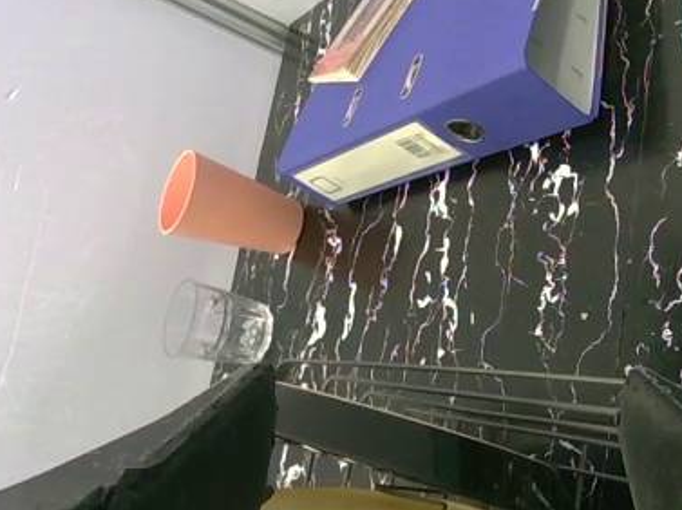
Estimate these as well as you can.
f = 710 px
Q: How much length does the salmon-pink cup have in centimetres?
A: Best guess, 14.3 cm.
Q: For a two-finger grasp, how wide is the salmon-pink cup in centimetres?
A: Close to 7.1 cm.
